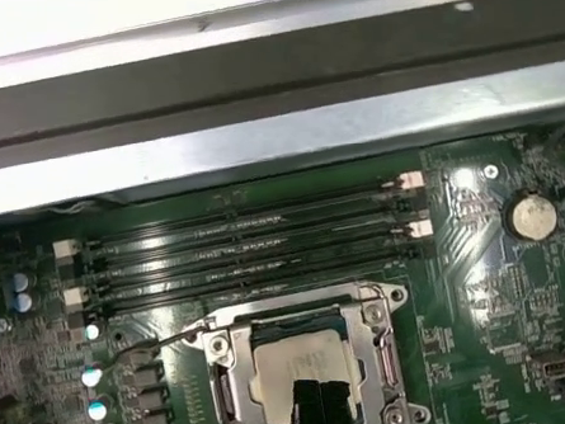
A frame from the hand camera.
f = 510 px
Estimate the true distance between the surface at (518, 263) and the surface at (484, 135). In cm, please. 6.0
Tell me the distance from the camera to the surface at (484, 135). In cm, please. 22.6
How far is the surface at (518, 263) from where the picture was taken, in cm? 22.7
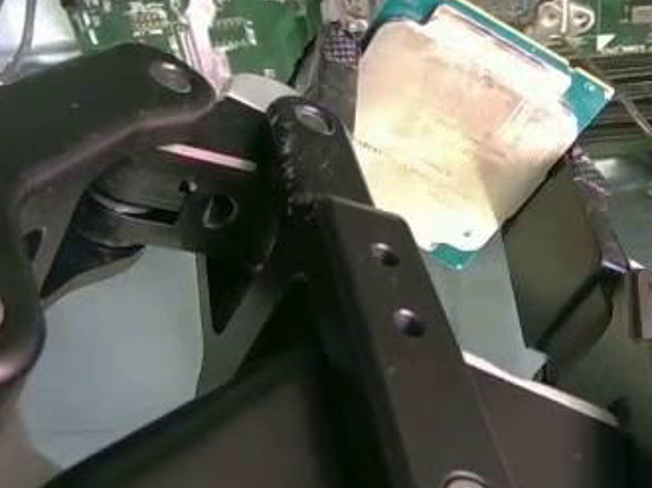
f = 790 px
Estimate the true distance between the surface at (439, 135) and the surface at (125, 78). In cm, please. 6.4
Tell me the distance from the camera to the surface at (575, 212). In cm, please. 13.5
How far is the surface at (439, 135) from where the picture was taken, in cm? 14.4
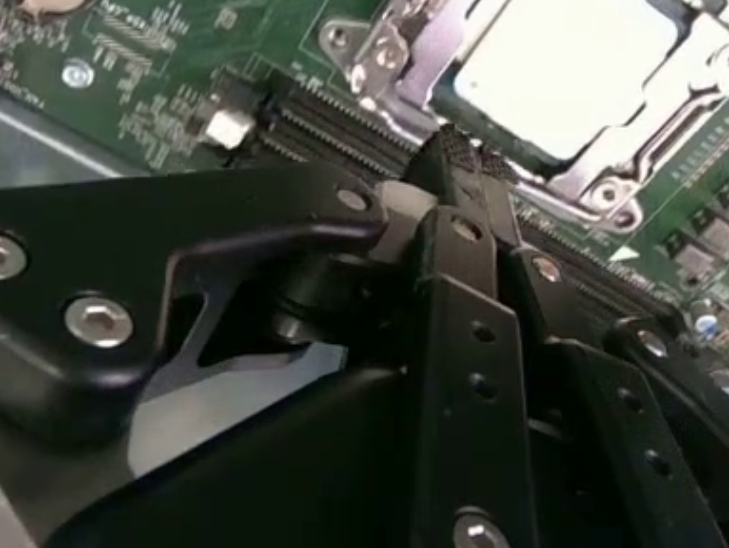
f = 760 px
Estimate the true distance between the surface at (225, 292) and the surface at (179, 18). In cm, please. 11.5
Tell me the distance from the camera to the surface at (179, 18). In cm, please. 18.6
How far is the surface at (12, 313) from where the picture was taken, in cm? 6.9
